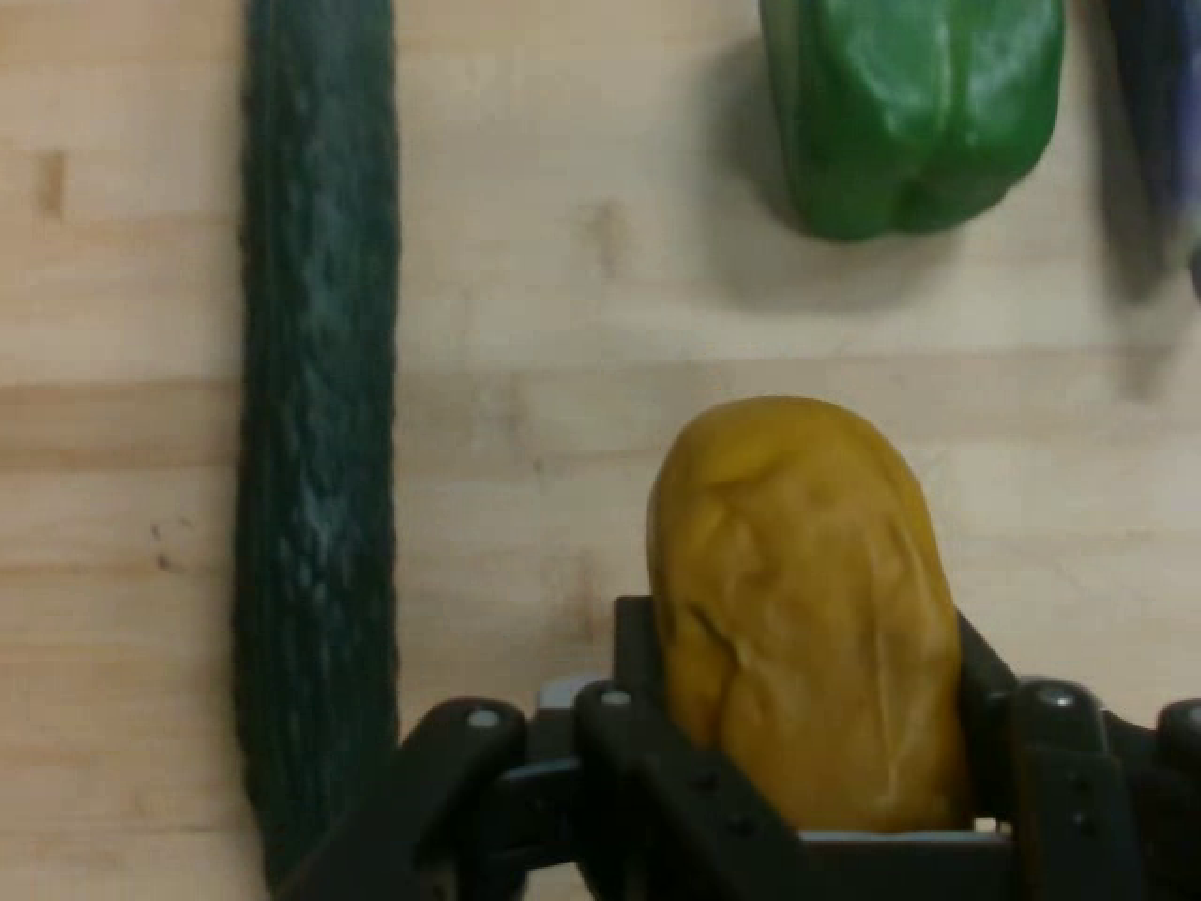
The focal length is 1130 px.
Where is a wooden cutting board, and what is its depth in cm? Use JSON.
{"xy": [563, 413], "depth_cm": 28.8}
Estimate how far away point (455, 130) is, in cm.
31.1
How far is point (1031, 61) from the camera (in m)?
0.245
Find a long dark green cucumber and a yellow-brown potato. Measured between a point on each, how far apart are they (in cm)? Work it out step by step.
Long dark green cucumber: at (318, 468), depth ≈ 25.2 cm
Yellow-brown potato: at (807, 601), depth ≈ 14.9 cm
Gap in the image plane ≈ 9.1 cm
Depth gap = 25.2 − 14.9 = 10.3 cm
Straight-line distance = √(gap in the image plane² + depth gap²) = √(9.1² + 10.3²) = 13.7 cm
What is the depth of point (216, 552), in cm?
28.1
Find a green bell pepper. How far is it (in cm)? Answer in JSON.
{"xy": [911, 104], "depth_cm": 24.2}
